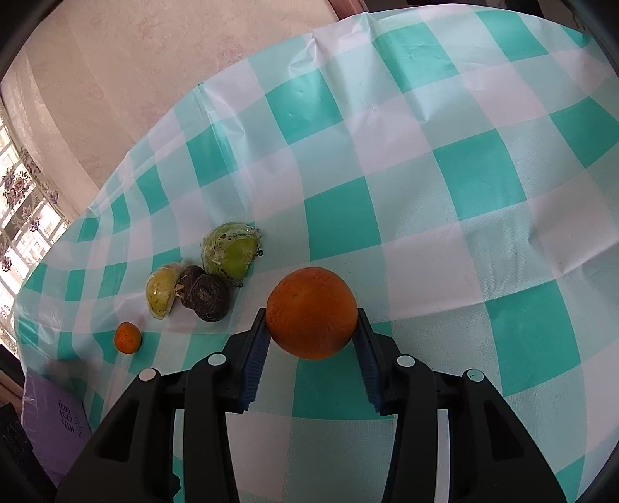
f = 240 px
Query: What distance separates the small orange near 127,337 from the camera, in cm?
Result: 20.1 cm
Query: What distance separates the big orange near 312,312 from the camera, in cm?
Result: 9.7 cm
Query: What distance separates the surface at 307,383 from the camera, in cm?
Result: 12.6 cm
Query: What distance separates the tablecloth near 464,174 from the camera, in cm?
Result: 13.4 cm
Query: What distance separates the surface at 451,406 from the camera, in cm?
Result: 6.2 cm
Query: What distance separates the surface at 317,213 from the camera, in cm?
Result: 19.7 cm
